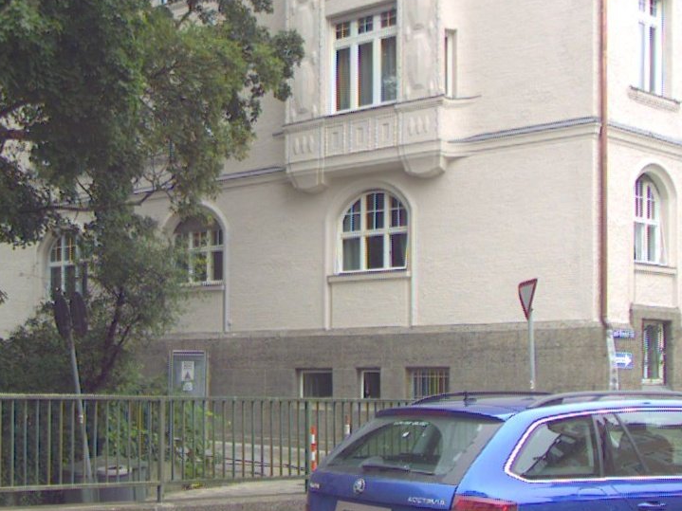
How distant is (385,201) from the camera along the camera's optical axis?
22.9 m

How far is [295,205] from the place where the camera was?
2345cm

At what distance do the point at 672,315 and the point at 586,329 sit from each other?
3.30 meters

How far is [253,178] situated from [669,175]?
923 cm

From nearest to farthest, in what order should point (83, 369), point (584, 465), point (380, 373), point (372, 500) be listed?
point (372, 500) → point (584, 465) → point (83, 369) → point (380, 373)

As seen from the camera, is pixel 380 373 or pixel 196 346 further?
pixel 196 346

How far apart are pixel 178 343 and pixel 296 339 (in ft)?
11.2

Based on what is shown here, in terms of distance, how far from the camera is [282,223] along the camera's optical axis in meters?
23.6

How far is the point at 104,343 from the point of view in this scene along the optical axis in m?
15.1

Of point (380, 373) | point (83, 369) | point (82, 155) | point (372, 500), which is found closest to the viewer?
point (372, 500)

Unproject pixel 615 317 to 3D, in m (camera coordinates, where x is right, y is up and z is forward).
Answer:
(5.42, -1.29, 20.85)

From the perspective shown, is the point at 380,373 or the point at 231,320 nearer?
the point at 380,373

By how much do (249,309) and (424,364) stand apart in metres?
4.66

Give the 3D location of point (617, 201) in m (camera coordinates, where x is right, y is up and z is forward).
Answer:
(5.51, 0.99, 21.41)

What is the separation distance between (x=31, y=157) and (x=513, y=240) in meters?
12.7

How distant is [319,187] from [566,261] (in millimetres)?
5946

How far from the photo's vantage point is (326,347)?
22600mm

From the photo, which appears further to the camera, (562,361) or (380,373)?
(380,373)

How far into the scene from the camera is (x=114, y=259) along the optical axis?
14.1 meters

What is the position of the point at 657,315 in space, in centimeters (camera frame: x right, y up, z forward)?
(667, -134, 2239)

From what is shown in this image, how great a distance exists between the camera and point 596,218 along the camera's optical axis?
20.6 metres

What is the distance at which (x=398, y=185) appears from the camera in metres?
22.3

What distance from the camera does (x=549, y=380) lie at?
20331 mm
